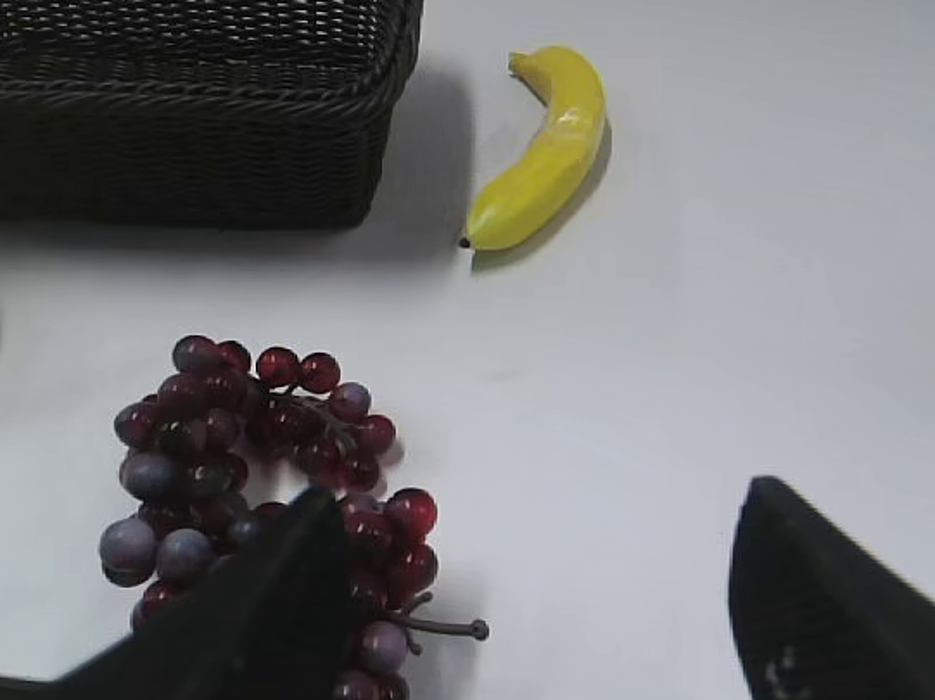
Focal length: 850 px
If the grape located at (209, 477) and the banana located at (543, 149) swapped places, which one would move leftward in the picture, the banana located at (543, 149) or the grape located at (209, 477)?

The banana

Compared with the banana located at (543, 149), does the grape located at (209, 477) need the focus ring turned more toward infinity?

No

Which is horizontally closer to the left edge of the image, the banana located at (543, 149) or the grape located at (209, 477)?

The grape

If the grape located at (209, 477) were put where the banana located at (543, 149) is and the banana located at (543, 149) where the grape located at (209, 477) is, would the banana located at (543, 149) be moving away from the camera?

No

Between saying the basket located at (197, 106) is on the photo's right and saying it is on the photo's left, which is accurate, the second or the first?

The second

